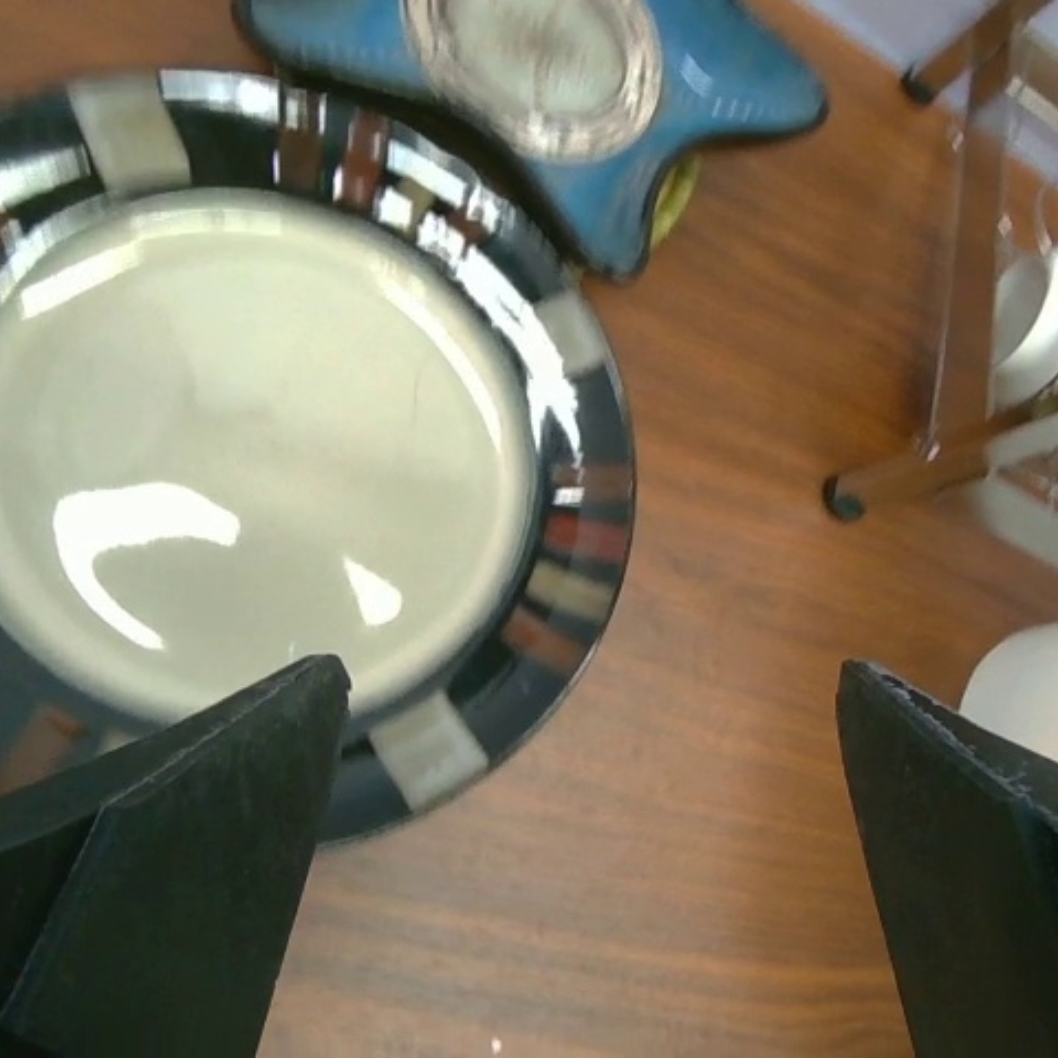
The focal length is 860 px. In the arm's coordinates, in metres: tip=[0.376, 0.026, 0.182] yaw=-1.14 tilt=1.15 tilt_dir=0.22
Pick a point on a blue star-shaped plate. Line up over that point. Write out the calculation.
Blue star-shaped plate: pixel (591, 93)
Going straight down, the gripper lands at: (426, 712)
Gap right in the picture ≈ 0.049 m
Gap up in the picture ≈ 0.237 m
Picture right, in the arm's axes = (cos(yaw), sin(yaw)) = (cos(-1.14), sin(-1.14)) = (0.418, -0.909)
Picture up, in the arm's axes = (-sin(yaw), cos(yaw)) = (0.909, 0.418)
Move = gap right * picture right + gap up * picture up = 0.049 * (0.418, -0.909) + 0.237 * (0.909, 0.418) = (0.236, 0.055) m
Target = tip + move = (0.376, 0.026) + (0.236, 0.055) = (0.612, 0.081) m
Distance to move = sqrt(0.236^2 + 0.055^2) = 0.242 m
Lined up before the move (within 0.02 m)? 0.242 >= 0.02, so no
